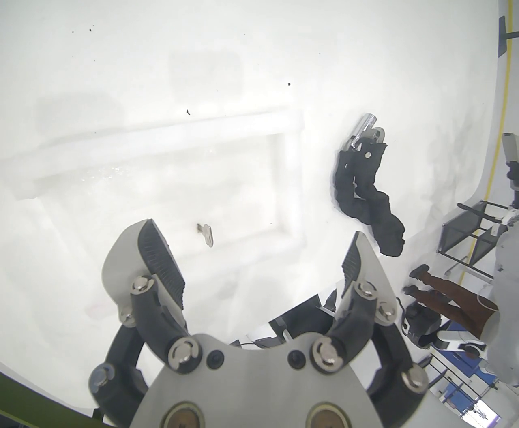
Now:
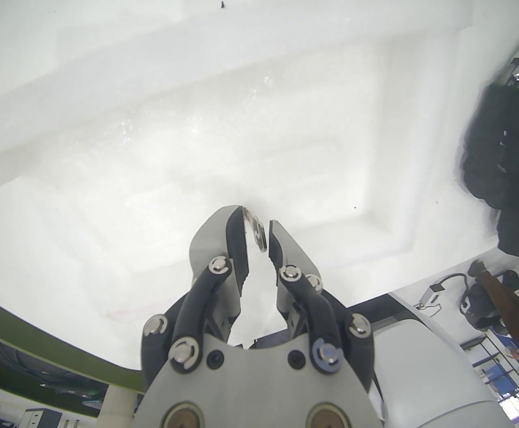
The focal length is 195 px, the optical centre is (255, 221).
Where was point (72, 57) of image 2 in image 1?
[91, 125]
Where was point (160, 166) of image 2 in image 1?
[141, 194]
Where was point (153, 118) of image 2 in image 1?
[140, 165]
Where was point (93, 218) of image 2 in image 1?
[81, 230]
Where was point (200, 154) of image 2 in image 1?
[168, 187]
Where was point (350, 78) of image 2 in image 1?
[255, 150]
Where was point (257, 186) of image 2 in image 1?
[205, 208]
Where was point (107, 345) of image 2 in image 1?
[59, 370]
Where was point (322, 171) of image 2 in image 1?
[246, 199]
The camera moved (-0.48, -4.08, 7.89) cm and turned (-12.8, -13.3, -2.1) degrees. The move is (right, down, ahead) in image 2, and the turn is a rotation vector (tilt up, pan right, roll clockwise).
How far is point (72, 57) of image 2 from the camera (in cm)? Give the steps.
Match in image 1: (91, 125)
Lens distortion: too large to triangulate
Depth ≈ 9.6 cm
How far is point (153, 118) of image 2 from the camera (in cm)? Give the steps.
Match in image 1: (140, 165)
Lens distortion: small
Corrected for the turn = (140, 165) rotated by (12.8, 13.3, 2.1) degrees = (190, 119)
Disparity in x = 190 - 153 = 37 px
Pixels from centre = 190 - 255 = -65 px
Depth = (focal length * move right - pixels from centre * move ahead) / disparity = (195 * (-0.48) - (-65) * 7.89) / 37 = (-93.6 - (-512.85)) / 37 = 419.25 / 37 = 11.3 cm
